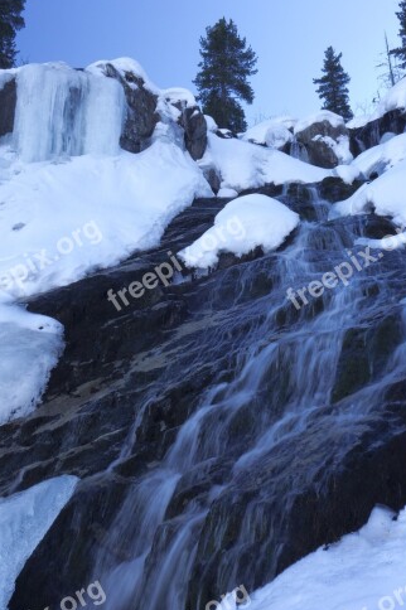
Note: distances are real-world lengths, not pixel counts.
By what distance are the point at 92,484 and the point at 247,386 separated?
2.19 meters

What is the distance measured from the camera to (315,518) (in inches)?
150

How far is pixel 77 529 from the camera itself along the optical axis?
5.50 meters

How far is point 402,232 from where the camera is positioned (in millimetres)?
10749

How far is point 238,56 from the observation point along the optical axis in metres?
29.2

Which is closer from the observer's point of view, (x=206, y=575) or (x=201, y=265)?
(x=206, y=575)

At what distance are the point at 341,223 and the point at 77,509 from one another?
9116 millimetres

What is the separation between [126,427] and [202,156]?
14504mm

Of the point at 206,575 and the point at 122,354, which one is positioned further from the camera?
the point at 122,354

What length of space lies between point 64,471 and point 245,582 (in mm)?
3372

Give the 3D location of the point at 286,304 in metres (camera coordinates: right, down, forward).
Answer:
(1.40, -0.01, 8.81)

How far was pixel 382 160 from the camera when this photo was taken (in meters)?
15.6

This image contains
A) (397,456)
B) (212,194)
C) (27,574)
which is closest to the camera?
(397,456)

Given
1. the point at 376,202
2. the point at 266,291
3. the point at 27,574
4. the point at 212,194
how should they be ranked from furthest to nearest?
the point at 212,194, the point at 376,202, the point at 266,291, the point at 27,574

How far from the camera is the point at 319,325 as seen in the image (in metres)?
7.88

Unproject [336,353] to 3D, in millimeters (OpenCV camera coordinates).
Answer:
(1625, 592, 6449)

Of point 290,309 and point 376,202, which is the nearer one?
point 290,309

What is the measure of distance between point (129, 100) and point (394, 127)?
10.2m

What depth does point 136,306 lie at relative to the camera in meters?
10.5

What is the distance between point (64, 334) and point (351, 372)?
5.71 metres

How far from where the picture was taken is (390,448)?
4.09m

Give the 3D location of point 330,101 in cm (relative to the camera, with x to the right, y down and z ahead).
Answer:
(822, -1307, 3396)

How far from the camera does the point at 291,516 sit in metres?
3.90
